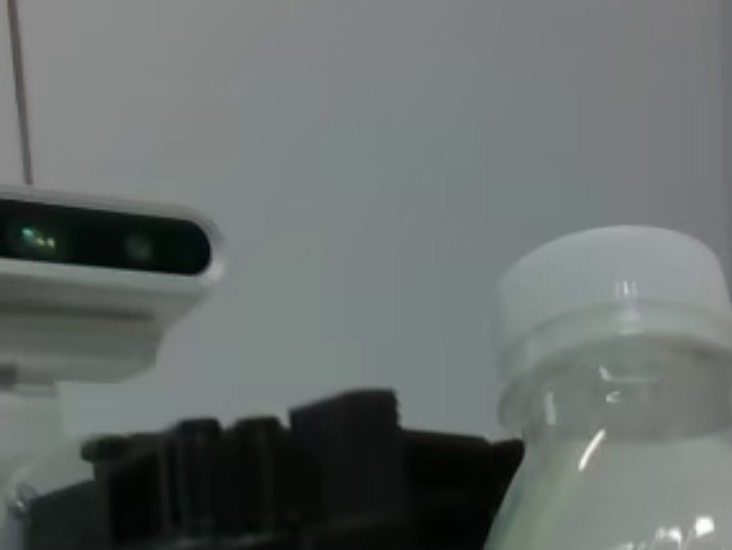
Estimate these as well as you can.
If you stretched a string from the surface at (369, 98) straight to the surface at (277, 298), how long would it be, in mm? I get 117 millimeters.
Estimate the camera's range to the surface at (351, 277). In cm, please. Its depth is about 83.4 centimeters.
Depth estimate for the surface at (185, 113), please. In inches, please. Maybe 31.6 inches.
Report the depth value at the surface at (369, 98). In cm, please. Looks like 83.4 centimeters.
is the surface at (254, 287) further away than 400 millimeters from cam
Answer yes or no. yes
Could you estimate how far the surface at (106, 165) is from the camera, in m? It's about 0.792 meters away.
